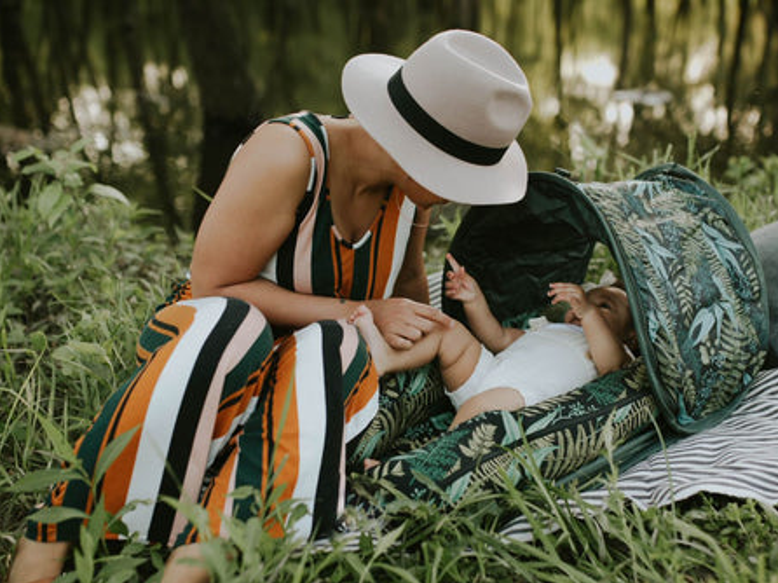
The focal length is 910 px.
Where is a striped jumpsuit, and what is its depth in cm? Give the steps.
Location: (241, 391)
Endpoints: (119, 534), (405, 199)
Size in pixels = √((405 − 119)² + (534 − 199)²) = 440 px
Actual size ≈ 68.6 cm
Distance from the camera = focal length × actual size / size in pixels = 910 × 68.6 / 440 = 141.9 cm
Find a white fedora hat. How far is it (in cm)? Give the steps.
Location: (447, 114)
Endpoints: (354, 56), (525, 170)
Size in pixels = √((525 − 354)² + (170 − 56)²) = 206 px
Actual size ≈ 34.3 cm
Distance from the camera = focal length × actual size / size in pixels = 910 × 34.3 / 206 = 151.5 cm
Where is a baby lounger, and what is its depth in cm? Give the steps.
Location: (611, 409)
Endpoints: (367, 486), (743, 224)
Size in pixels = √((743 − 367)² + (486 − 224)²) = 458 px
Actual size ≈ 90.2 cm
Distance from the camera = focal length × actual size / size in pixels = 910 × 90.2 / 458 = 179.2 cm
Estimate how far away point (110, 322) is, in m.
2.08
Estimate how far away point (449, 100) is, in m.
1.49
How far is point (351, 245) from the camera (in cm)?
174.2
